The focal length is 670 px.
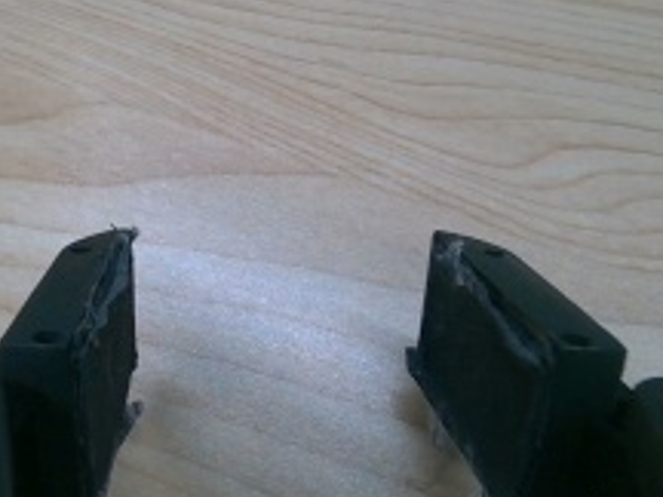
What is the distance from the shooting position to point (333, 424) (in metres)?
0.109

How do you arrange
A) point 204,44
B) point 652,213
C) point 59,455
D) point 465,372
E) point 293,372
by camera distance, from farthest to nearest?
1. point 204,44
2. point 652,213
3. point 293,372
4. point 465,372
5. point 59,455

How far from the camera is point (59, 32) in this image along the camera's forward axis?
160 mm

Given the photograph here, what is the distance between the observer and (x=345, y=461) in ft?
0.349

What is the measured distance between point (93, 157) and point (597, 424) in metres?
0.107

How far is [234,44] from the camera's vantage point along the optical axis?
6.22 inches

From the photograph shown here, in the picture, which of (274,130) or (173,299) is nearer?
(173,299)

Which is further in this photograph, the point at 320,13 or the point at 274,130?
the point at 320,13

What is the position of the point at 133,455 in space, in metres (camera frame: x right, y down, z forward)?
(-0.032, 0.034, 0.105)

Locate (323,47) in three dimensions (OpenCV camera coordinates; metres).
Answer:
(-0.002, -0.047, 0.158)

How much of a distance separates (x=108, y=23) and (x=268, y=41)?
1.63 inches

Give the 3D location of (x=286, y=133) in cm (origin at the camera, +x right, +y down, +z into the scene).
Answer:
(-1.0, -2.5, 14.3)

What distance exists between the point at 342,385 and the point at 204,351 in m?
0.025

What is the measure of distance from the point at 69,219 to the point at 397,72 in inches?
3.11

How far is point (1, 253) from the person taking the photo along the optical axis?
0.408ft

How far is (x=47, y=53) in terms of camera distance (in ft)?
0.511

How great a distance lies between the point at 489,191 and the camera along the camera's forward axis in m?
0.136

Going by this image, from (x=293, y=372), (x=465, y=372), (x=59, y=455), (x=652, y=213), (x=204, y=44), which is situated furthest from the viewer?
(x=204, y=44)

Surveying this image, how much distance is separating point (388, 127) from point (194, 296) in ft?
0.182

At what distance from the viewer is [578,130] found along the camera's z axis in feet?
0.477

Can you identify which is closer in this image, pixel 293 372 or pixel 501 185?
pixel 293 372

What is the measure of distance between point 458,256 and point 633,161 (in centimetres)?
6.4

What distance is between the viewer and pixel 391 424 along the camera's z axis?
110 millimetres
